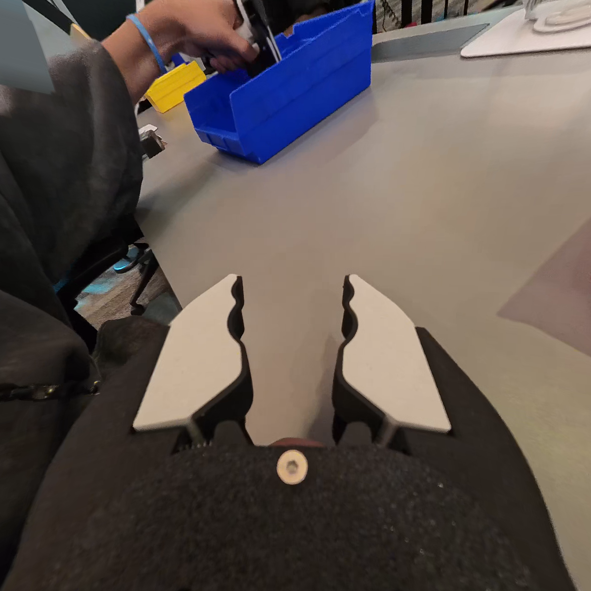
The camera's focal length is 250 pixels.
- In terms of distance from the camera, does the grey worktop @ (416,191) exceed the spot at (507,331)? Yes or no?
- Yes.
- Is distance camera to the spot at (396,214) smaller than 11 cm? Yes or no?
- No.
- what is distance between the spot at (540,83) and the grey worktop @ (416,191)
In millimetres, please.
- 215 mm.
